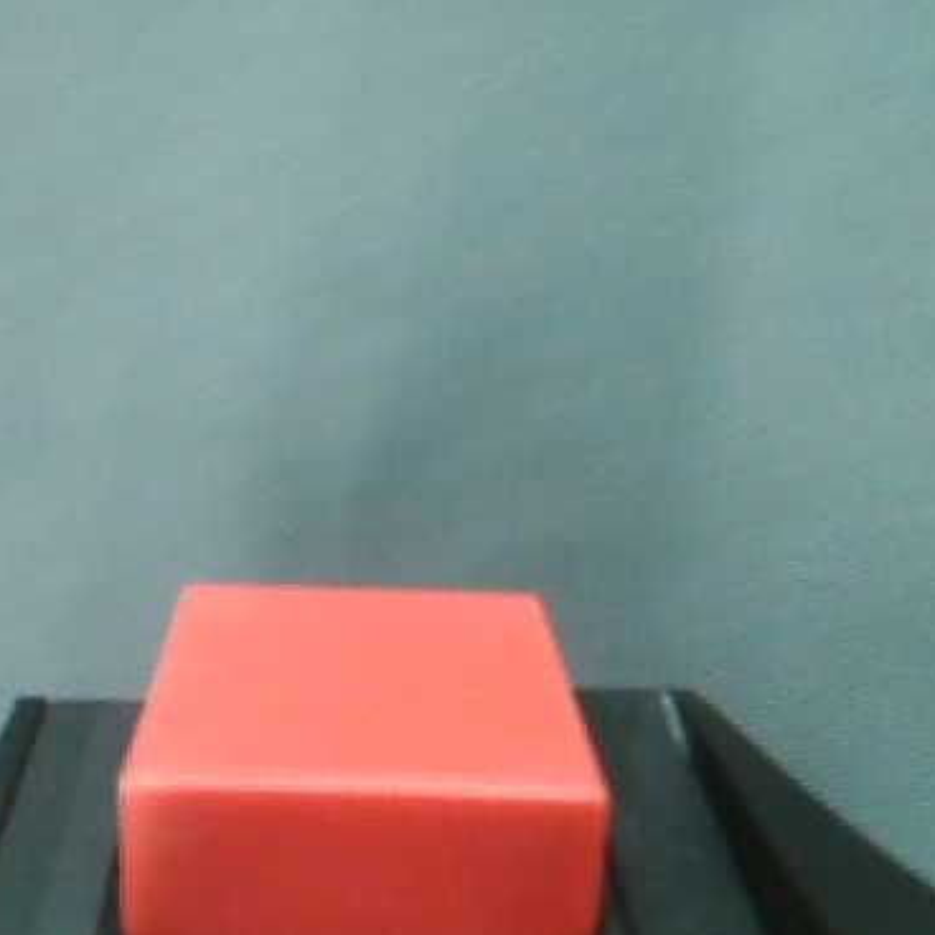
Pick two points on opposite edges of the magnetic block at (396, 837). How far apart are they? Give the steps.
Actual size ≈ 3.4 cm
Endpoints: (120, 837), (605, 837)
Apparent size = 605 - 120 = 485 px
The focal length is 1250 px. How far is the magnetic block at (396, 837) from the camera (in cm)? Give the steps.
Depth = focal length × actual size / apparent size = 1250 × 3.4 / 485 = 8.8 cm
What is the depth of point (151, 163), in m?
0.287
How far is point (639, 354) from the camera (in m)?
0.256
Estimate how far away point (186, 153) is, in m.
0.288
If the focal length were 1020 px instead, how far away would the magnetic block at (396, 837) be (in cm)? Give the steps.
Depth = focal length × actual size / apparent size = 1020 × 3.4 / 485 = 7.2 cm
